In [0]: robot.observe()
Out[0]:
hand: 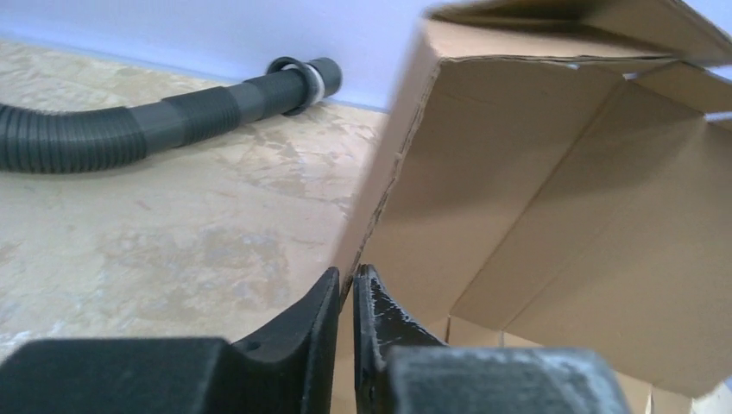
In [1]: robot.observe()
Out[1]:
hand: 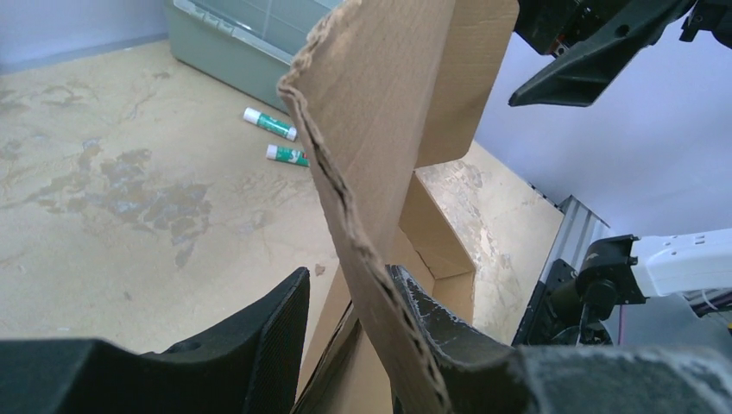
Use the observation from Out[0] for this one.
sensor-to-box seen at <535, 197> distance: 27.4 cm.
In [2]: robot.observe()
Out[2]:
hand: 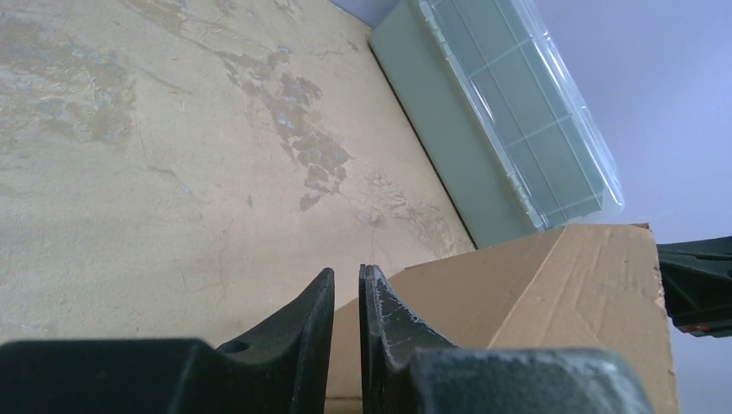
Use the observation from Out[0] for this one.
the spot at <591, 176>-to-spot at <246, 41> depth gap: 20.2 cm.
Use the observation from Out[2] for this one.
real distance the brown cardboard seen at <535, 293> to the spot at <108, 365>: 21.5 cm.
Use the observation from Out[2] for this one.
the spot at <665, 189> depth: 67.1 cm.
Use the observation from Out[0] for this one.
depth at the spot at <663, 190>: 25.3 cm.
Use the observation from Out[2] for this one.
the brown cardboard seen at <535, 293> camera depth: 21.0 cm.
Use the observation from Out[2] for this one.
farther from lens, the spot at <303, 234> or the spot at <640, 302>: The spot at <303, 234>.
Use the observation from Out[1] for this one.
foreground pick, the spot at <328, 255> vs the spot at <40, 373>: The spot at <40, 373>.
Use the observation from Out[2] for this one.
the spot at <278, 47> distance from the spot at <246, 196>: 20.0 cm.
